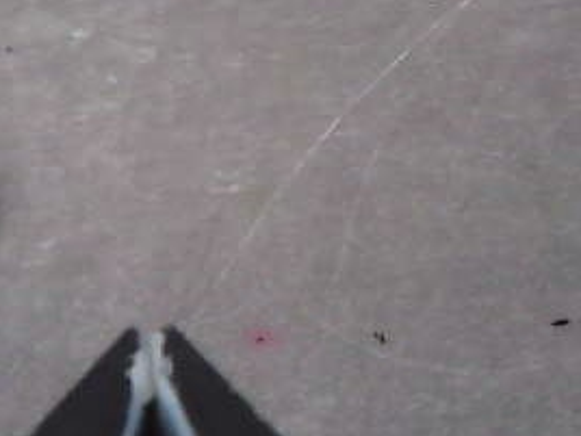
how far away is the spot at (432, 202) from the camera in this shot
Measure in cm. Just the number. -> 35.8
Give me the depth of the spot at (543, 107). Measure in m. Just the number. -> 0.402
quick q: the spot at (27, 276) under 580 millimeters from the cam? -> Yes
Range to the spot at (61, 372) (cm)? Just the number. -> 30.5
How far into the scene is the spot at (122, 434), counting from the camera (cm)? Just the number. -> 9.9
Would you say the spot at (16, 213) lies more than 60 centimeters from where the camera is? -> No
